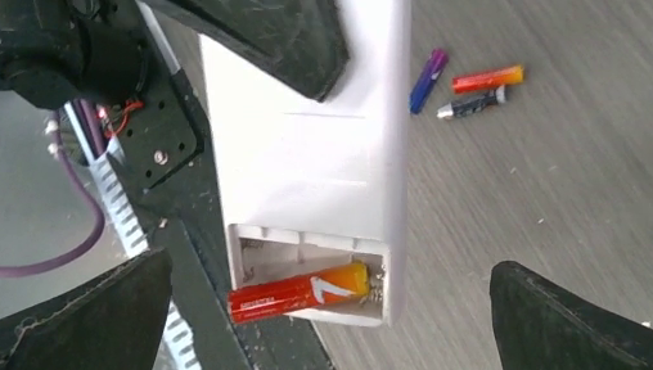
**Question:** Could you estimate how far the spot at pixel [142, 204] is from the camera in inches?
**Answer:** 18.3

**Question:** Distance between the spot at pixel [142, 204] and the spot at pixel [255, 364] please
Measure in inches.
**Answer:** 6.4

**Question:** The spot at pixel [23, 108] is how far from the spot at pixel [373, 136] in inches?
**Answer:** 19.8

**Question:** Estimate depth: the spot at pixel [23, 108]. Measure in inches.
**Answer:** 21.2

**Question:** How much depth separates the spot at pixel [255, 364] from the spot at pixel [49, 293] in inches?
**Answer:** 3.9

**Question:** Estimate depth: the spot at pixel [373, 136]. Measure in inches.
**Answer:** 5.5

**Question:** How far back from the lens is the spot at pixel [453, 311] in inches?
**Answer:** 13.9

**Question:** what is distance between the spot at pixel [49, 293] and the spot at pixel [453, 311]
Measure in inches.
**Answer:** 14.9

